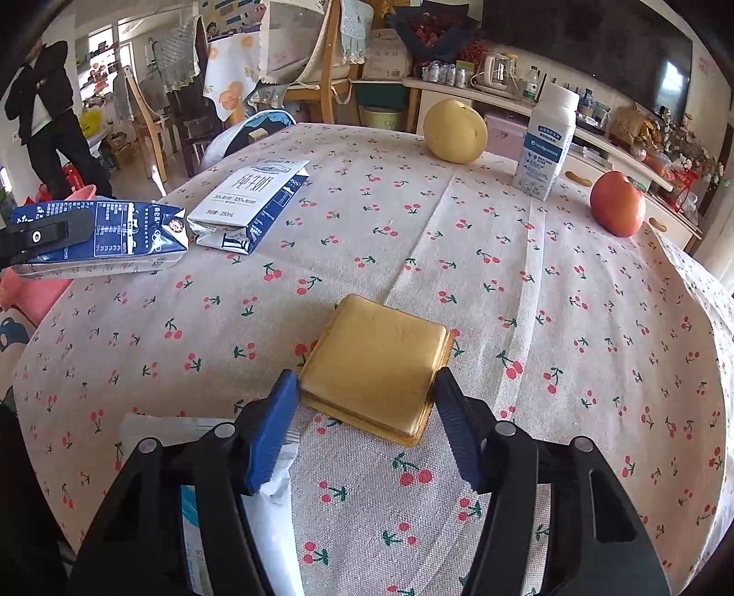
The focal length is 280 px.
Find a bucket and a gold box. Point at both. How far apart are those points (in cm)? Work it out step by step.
Bucket: pixel (383, 118), depth: about 126.1 cm
Gold box: pixel (368, 373), depth: about 11.9 cm
Gap across the image: about 100.7 cm
Depth gap = 126.1 - 11.9 = 114.2 cm
Distance = sqrt(gap across the image^2 + depth gap^2) = sqrt(100.7^2 + 114.2^2) = 152.3 cm
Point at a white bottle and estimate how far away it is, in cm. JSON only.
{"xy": [551, 127], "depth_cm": 19.8}
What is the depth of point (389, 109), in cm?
123.6
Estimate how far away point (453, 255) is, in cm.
19.0
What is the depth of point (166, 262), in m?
0.174
